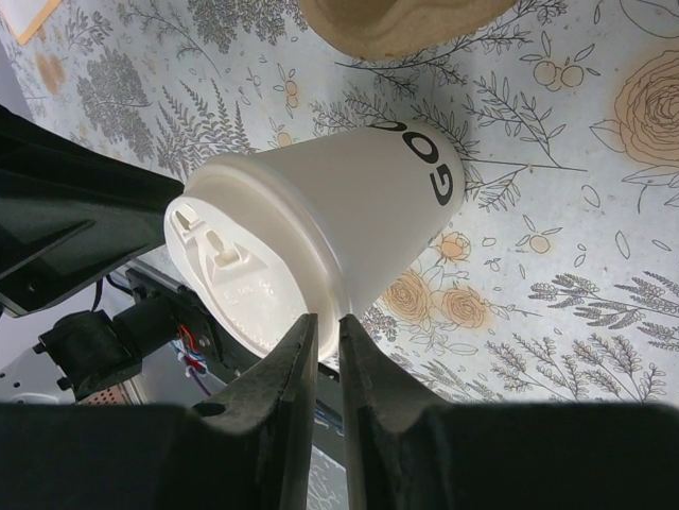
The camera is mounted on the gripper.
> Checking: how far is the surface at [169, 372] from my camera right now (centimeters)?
72.8 centimeters.
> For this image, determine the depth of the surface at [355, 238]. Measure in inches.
6.2 inches.
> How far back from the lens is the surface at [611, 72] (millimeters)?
172 millimeters.
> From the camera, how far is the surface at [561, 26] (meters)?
0.176 meters.
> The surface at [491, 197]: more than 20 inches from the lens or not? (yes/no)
No.
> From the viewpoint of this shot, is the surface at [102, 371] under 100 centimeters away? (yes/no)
Yes.
